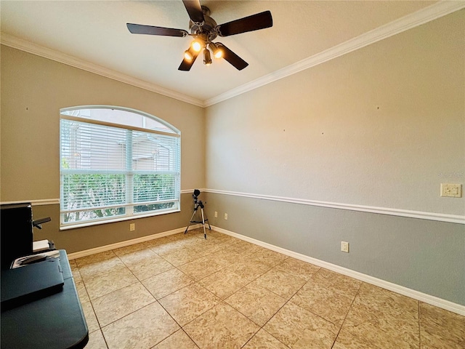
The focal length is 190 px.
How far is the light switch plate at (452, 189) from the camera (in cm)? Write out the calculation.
Opposite edges: (440, 190), (462, 190)
Physical size ≈ 20.3 cm
Size in the image = 462 - 440 = 22 px
Distance from the camera = focal length * physical size / size in the image = 190 * 20.3 / 22 = 175.3 cm
